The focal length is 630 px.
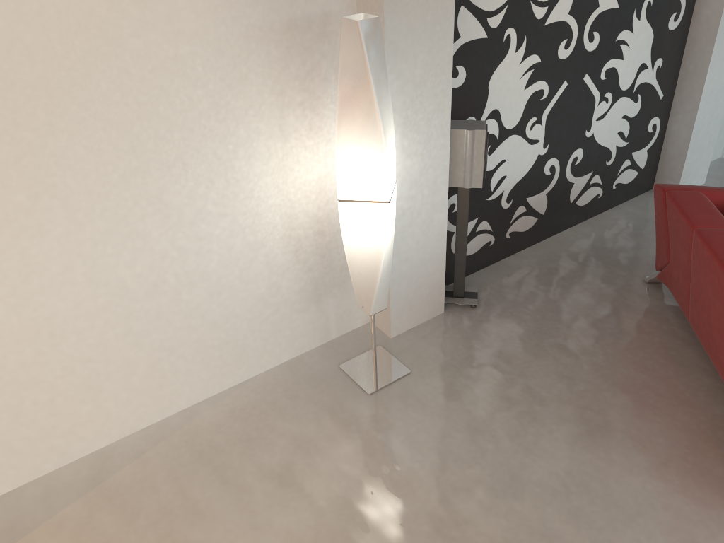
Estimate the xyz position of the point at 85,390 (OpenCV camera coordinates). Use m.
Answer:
(-1.23, 0.53, 2.79)

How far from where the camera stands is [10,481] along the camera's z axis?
9.06ft

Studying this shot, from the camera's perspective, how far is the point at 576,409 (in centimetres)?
305

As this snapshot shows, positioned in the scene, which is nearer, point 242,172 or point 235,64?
point 235,64

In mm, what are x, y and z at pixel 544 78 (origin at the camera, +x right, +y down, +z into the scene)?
(1078, -1140, 3697)

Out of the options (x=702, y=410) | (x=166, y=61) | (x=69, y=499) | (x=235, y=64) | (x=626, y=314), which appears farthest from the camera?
(x=626, y=314)

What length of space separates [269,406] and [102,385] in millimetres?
793

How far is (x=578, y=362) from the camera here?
333 cm

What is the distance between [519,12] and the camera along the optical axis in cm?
335

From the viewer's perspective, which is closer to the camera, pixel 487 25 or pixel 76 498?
pixel 76 498

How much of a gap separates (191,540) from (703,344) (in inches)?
101

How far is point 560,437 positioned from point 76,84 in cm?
250

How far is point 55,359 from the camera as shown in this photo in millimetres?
2639

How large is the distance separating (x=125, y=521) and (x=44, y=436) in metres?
0.54

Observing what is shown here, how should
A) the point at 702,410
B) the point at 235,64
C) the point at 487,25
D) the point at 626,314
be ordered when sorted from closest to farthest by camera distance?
the point at 235,64 < the point at 702,410 < the point at 487,25 < the point at 626,314

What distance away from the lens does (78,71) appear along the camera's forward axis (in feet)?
7.31

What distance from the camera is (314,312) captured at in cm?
341

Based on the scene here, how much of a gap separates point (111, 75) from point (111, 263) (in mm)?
761

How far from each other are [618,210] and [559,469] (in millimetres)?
2627

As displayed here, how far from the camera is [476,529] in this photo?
2518 millimetres

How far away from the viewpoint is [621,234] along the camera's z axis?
444 centimetres

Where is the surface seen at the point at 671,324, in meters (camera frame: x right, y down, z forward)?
(1.76, 0.30, 3.56)

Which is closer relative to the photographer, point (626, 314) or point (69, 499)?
point (69, 499)
